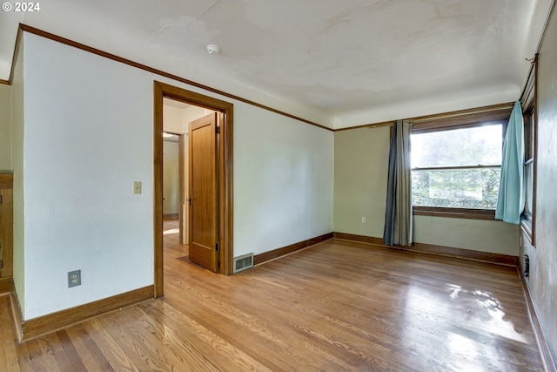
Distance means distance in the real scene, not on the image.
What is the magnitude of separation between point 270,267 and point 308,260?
2.14 ft

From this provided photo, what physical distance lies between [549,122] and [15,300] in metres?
4.51

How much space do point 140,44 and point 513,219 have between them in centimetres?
461

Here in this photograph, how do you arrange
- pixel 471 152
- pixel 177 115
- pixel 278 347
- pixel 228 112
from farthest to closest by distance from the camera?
pixel 177 115, pixel 471 152, pixel 228 112, pixel 278 347

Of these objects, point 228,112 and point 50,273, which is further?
point 228,112

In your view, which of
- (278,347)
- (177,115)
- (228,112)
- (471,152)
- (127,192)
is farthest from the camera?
(177,115)

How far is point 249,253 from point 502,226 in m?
3.64

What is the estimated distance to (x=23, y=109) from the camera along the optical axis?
1.92m

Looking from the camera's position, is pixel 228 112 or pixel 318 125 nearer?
pixel 228 112

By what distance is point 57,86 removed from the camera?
202cm

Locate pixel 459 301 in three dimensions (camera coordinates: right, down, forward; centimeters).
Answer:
(178, 114, 256)

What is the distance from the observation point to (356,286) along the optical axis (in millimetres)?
2963

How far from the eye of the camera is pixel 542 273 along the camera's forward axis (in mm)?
1906

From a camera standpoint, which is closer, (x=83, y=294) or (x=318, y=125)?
(x=83, y=294)

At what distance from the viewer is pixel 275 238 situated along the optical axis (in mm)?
4035

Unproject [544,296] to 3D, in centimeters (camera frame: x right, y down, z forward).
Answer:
(189, 78, 185)

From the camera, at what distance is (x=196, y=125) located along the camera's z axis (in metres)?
3.84

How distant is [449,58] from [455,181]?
209 cm

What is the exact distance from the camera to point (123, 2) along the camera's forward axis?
1921 mm

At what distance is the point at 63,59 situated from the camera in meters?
2.04

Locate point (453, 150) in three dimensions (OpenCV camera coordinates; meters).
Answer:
(2.79, -0.57, 4.14)

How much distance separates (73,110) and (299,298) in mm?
2612

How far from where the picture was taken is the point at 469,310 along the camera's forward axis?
238cm
